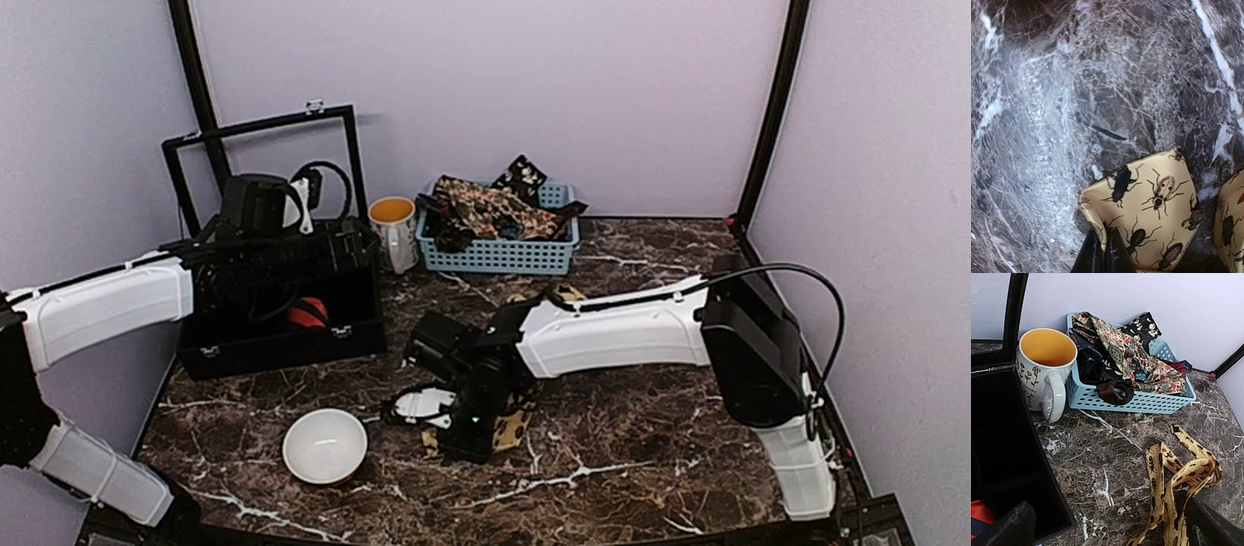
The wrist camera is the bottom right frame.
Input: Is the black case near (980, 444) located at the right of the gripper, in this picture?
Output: No
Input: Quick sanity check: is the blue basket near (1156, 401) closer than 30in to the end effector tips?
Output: Yes
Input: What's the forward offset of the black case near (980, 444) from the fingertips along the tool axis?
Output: Around 0.121m
